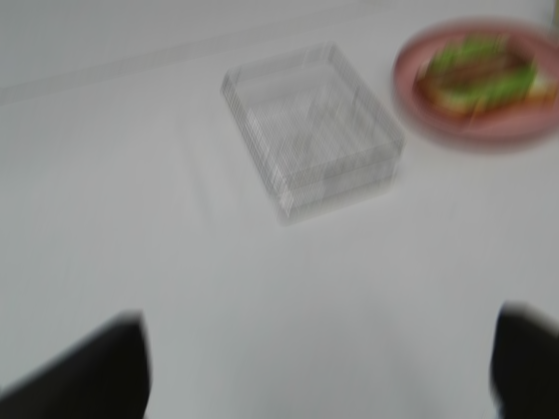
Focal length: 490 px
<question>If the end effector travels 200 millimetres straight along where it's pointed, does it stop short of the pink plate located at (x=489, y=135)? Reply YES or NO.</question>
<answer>YES</answer>
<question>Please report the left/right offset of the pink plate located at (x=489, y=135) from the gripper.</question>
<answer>179 millimetres right</answer>
